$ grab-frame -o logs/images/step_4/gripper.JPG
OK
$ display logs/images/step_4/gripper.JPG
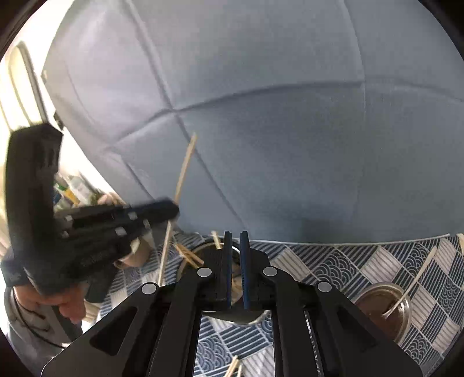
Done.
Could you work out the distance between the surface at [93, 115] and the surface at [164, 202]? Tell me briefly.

Straight line: 25.8 centimetres.

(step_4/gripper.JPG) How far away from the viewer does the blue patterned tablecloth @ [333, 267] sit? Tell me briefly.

About 28.1 centimetres.

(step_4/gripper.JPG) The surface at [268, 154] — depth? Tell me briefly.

Roughly 20.0 centimetres from the viewpoint.

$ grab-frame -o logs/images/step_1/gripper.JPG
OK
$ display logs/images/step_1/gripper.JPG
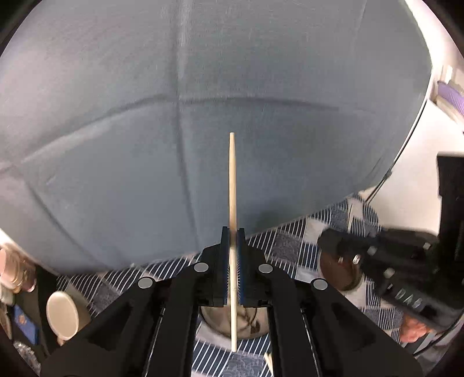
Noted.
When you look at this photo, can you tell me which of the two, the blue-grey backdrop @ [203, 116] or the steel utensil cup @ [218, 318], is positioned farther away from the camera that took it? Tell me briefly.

The steel utensil cup sits farther back.

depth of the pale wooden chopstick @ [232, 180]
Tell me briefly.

Around 13.0 centimetres.

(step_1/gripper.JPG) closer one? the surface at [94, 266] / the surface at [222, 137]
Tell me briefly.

Looks like the surface at [222, 137].

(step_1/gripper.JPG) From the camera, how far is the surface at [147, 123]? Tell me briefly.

Somewhere near 12.2 centimetres.

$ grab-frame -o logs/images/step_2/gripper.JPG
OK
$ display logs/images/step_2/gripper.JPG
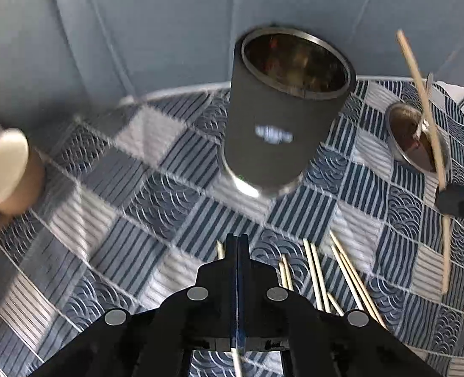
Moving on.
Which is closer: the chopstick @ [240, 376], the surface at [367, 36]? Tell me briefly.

The chopstick @ [240, 376], it seems.

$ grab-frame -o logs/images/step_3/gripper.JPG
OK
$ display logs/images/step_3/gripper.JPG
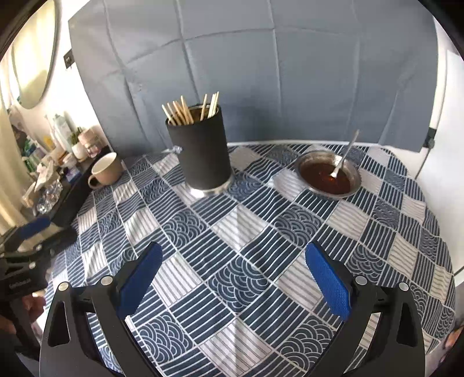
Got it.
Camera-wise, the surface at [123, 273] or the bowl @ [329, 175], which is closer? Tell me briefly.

The surface at [123, 273].

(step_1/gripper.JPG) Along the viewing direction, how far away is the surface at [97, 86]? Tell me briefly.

About 8.0 centimetres from the camera.

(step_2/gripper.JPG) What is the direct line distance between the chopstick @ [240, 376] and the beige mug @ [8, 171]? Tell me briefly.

approx 37.4 centimetres

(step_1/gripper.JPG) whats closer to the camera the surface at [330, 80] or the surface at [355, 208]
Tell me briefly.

It looks like the surface at [330, 80] is nearer.

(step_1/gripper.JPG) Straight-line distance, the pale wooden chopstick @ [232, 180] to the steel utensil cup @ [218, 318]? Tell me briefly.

28.2 centimetres

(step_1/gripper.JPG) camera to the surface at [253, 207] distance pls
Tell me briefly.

I'd say 30.0 centimetres.

